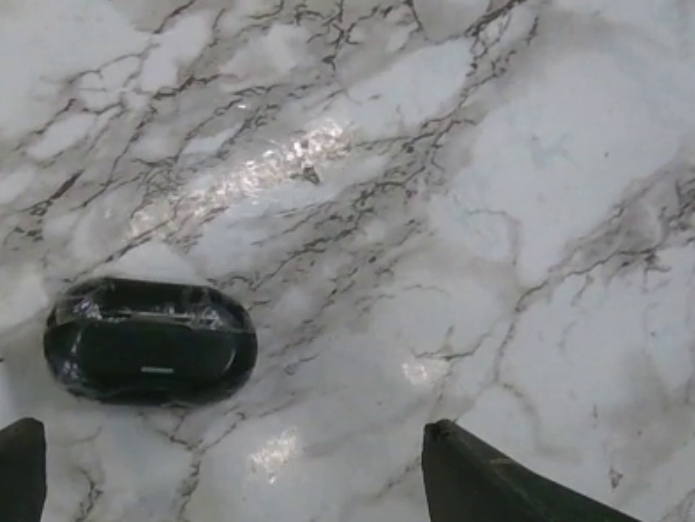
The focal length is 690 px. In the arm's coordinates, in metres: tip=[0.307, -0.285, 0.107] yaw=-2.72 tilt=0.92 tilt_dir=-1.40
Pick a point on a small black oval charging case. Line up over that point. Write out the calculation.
Small black oval charging case: at (131, 341)
Spot straight below the gripper: (174, 410)
Offset right in the image ≈ -0.014 m
Offset up in the image ≈ 0.022 m
Image right, in the arm's axes = (cos(yaw), sin(yaw)) = (cos(-2.72), sin(-2.72)) = (-0.912, -0.409)
Image up, in the arm's axes = (-sin(yaw), cos(yaw)) = (0.409, -0.912)
Move = offset right · image right + offset up · image up = -0.014 · (-0.912, -0.409) + 0.022 · (0.409, -0.912) = (0.022, -0.014) m
Goal = tip + move = (0.307, -0.285) + (0.022, -0.014) = (0.329, -0.299) m
Distance to move = √(0.022² + (-0.014)²) = 0.026 m
Lined up before the move (within 0.02 m)? 0.026 ≥ 0.02, so no
